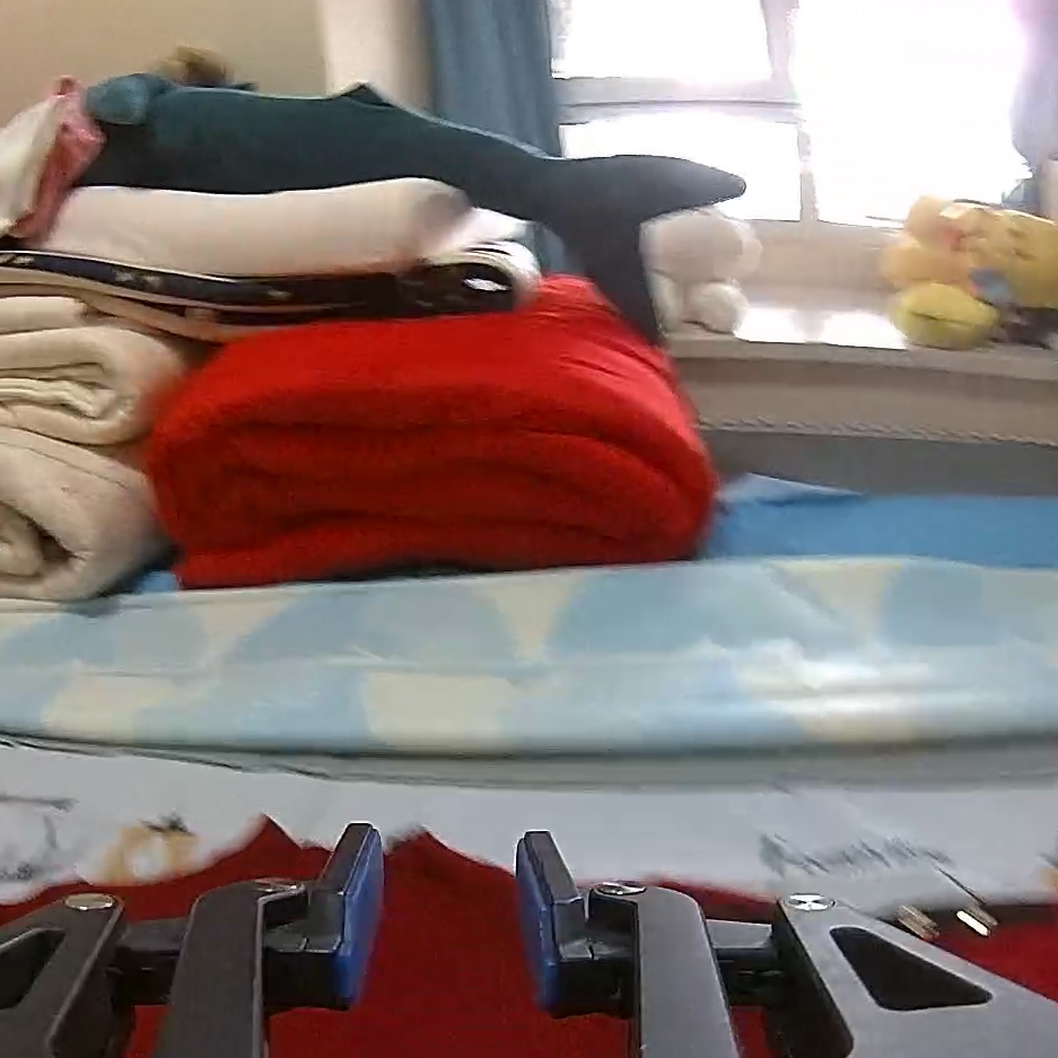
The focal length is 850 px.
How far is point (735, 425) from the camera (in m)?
1.176
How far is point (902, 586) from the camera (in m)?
0.707
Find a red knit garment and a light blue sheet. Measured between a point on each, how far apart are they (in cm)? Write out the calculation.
Red knit garment: at (517, 440), depth ≈ 73.9 cm
Light blue sheet: at (713, 654), depth ≈ 66.3 cm
Difference in the image plane ≈ 24.4 cm
Depth difference = 73.9 − 66.3 = 7.6 cm
Distance = √(difference in the image plane² + depth difference²) = √(24.4² + 7.6²) = 25.6 cm
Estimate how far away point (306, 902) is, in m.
0.099
